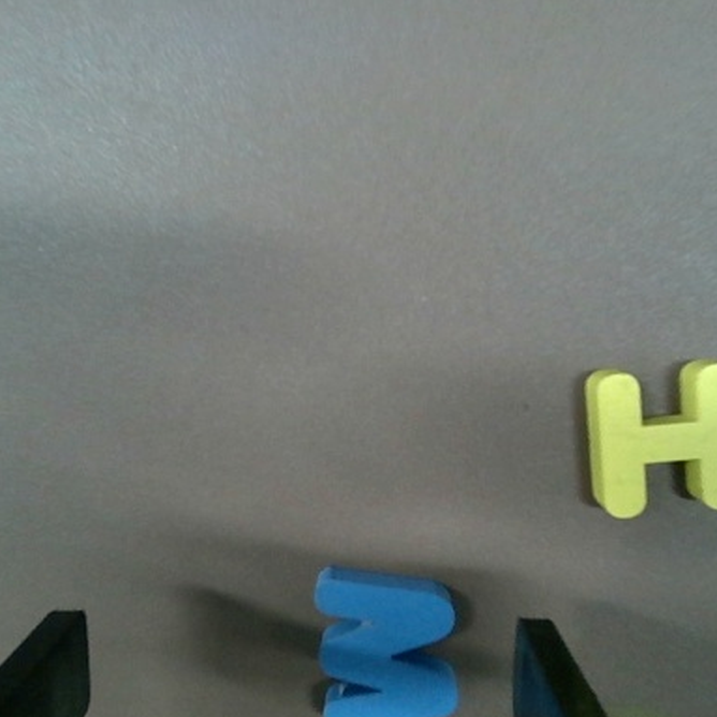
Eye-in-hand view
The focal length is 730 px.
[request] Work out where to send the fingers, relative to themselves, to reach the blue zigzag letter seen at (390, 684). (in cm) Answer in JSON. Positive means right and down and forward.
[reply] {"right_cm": 2.0, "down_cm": 0.9, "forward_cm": 0.2}
